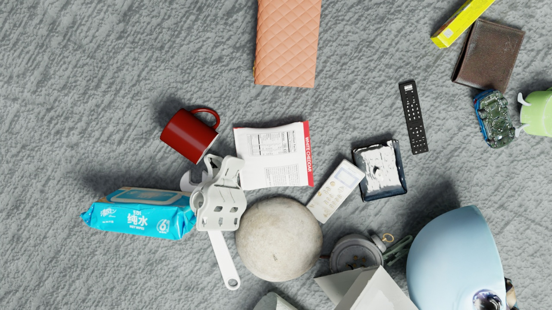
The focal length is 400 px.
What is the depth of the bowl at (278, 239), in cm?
77.3
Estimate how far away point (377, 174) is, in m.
0.76
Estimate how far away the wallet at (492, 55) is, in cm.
72.1
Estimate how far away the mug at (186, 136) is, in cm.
74.7
